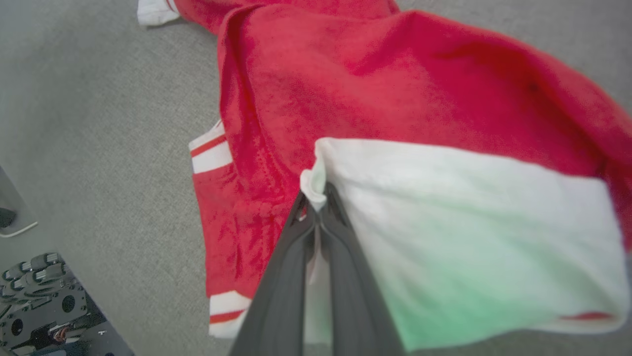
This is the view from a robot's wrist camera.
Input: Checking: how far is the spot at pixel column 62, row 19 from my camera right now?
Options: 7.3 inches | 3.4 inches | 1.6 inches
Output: 7.3 inches
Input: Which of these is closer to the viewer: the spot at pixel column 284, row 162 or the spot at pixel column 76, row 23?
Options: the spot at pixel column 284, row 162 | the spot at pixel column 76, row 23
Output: the spot at pixel column 284, row 162
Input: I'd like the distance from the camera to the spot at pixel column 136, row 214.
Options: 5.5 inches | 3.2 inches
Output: 5.5 inches
